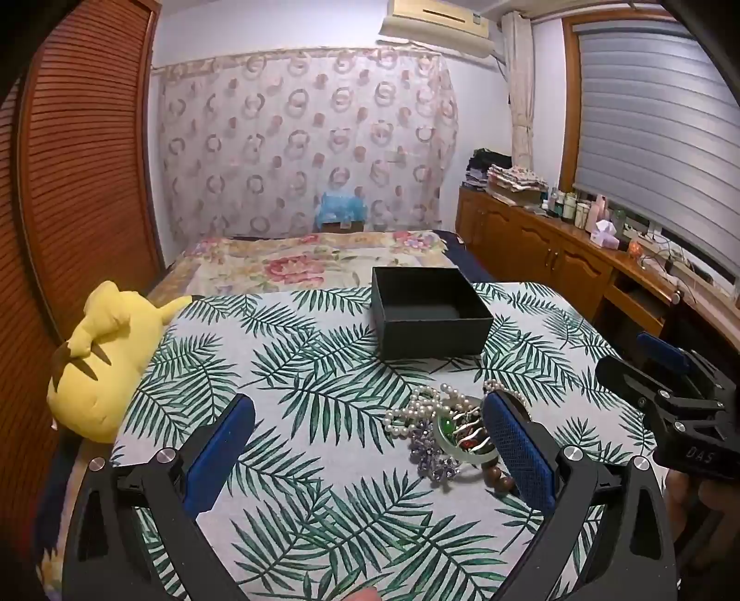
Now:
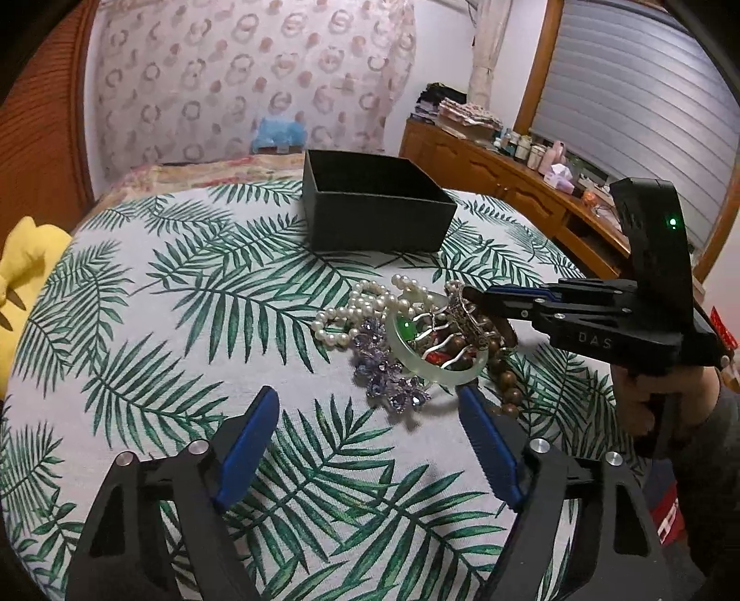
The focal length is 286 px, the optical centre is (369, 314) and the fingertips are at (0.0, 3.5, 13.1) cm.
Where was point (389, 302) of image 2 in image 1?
[436, 408]
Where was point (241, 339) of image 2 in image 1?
[332, 429]
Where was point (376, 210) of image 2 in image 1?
[430, 330]
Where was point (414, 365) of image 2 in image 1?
[450, 452]
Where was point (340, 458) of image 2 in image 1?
[396, 508]
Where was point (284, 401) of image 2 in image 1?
[363, 471]
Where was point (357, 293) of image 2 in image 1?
[415, 397]
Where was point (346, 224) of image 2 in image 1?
[407, 341]
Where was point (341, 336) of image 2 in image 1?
[402, 429]
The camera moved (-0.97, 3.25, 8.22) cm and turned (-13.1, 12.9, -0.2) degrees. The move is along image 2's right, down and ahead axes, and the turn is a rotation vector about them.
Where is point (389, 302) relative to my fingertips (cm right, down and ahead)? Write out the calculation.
Same point in image 1: (436, 408)
Lens distortion: too large to triangulate
Estimated depth ≈ 17.0 cm
Right of the camera = (x - centre x) × depth / focal length = (389 - 369) × 17.0 / 286 = 1.2 cm
Down from the camera = (y - centre y) × depth / focal length = (302 - 314) × 17.0 / 286 = -0.7 cm
Offset = (right, down, depth) - fingertips = (1.2, -0.7, 17.0) - (0.0, 3.5, 13.1) = (1.2, -4.2, 3.9) cm
Would the fingertips close on that exact spot? no
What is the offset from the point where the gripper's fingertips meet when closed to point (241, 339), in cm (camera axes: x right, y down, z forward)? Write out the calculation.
Same point in image 1: (332, 429)
Lens distortion: too large to triangulate
Estimated depth ≈ 16.7 cm
Right of the camera ≈ -8.1 cm
Down from the camera ≈ 1.6 cm
Offset = (right, down, depth) - fingertips = (-8.1, 1.6, 16.7) - (0.0, 3.5, 13.1) = (-8.1, -1.9, 3.6) cm
Would the fingertips close on that exact spot? no
